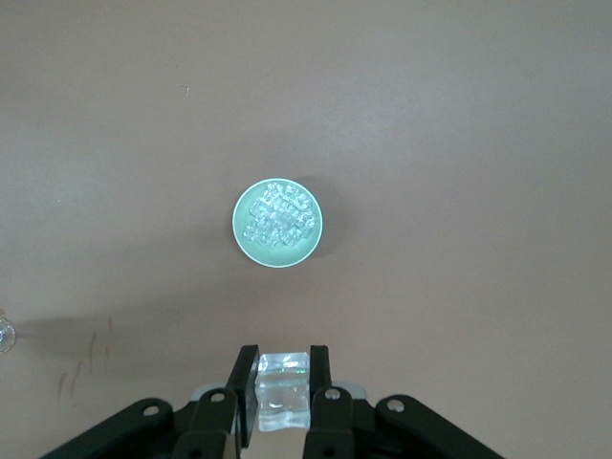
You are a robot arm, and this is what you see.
the point at (365, 134) depth (from camera): 575 mm.
farther of the point at (123, 354) and the point at (240, 46): The point at (123, 354).
depth reading for the pale green bowl at (240, 242): 564 mm.
distance from the pale green bowl at (240, 242) to the point at (365, 134): 256 mm.
